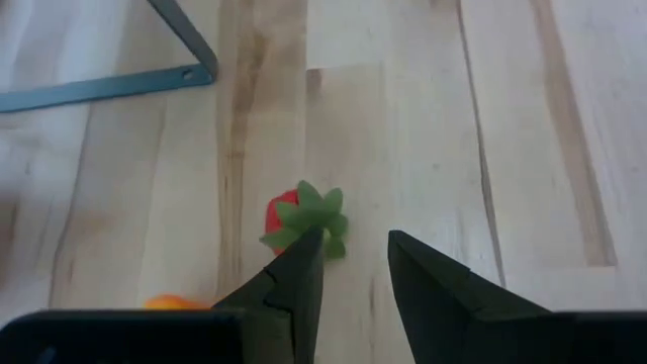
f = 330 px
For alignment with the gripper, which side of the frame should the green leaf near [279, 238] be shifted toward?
Right.

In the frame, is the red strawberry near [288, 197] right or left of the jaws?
Left.

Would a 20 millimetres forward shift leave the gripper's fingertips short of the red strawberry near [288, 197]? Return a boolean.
True

